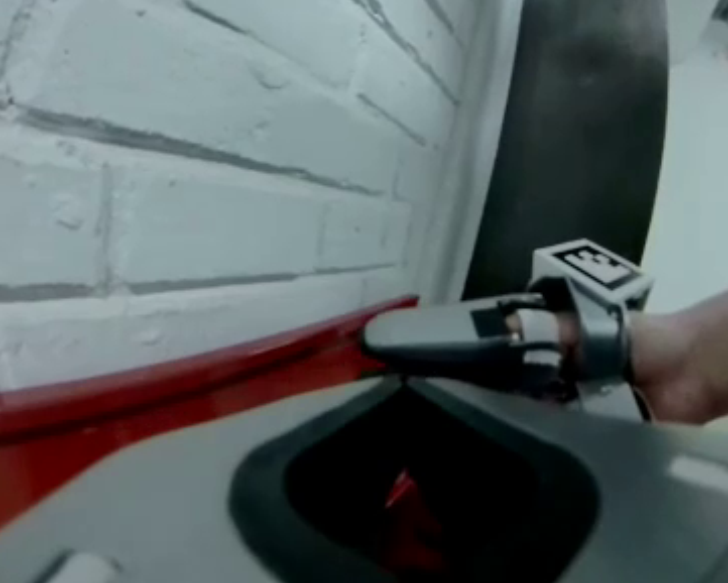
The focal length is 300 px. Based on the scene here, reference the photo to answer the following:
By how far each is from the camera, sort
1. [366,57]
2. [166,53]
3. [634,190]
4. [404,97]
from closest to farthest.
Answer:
[166,53] < [366,57] < [404,97] < [634,190]

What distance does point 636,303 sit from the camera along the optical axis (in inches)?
5.99

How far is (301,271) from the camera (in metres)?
0.202

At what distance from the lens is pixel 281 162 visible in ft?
0.515

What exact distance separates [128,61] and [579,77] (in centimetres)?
43.0

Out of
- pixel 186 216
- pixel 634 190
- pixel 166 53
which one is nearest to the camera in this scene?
pixel 166 53

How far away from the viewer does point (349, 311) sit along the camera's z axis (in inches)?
10.46

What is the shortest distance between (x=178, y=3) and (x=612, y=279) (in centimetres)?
26.4

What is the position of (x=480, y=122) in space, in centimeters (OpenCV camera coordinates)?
(14.3, -20.2, 31.5)

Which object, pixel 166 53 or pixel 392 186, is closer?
pixel 166 53

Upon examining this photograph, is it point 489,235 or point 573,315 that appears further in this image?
point 489,235

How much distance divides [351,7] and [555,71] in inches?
11.58

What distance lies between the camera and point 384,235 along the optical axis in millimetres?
266

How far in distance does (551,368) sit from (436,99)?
256 mm

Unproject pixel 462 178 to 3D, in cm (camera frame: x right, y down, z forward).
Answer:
(11.3, -12.7, 31.8)

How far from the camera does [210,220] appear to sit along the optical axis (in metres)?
0.139

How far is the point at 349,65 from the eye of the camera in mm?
163

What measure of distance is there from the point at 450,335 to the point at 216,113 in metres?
0.164

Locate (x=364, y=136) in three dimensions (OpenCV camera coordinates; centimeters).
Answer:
(-0.1, -11.2, 20.0)

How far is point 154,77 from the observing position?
0.297 ft

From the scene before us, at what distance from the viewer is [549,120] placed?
11.49 inches

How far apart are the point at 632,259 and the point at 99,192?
438 mm

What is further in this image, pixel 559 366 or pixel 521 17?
pixel 521 17
